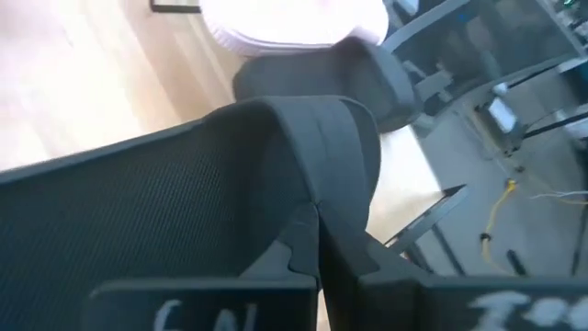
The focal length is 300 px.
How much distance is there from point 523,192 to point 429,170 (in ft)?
10.705

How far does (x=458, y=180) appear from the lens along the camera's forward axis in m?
2.358

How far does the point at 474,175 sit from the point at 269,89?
2746 mm

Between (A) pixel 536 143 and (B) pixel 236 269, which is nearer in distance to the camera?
(B) pixel 236 269

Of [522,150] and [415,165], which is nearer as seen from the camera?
[415,165]

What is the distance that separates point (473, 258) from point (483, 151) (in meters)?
1.092

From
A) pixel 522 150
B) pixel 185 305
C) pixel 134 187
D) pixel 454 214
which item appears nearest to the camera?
pixel 185 305

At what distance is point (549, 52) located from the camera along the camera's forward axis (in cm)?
102.1

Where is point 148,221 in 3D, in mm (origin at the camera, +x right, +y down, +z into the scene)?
(-54, 22, 111)

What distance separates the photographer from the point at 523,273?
242.5cm

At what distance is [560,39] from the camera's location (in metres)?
0.951

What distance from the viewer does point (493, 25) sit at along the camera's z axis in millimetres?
1024

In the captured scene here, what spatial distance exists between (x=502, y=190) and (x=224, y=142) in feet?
10.533

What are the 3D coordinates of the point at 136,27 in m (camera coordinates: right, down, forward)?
(-0.207, -0.180, 0.392)

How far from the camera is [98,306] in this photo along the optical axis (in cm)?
3.6

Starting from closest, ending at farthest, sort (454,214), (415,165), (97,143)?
(97,143) < (415,165) < (454,214)

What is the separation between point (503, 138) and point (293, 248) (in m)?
3.453

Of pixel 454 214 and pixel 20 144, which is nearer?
pixel 20 144

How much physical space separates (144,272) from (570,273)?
400.9 centimetres

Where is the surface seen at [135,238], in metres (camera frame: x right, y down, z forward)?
(-0.057, 0.027, 0.108)

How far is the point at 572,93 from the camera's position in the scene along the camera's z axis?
165.23 inches

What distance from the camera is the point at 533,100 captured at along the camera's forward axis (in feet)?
11.214

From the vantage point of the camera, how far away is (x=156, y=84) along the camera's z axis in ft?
1.253
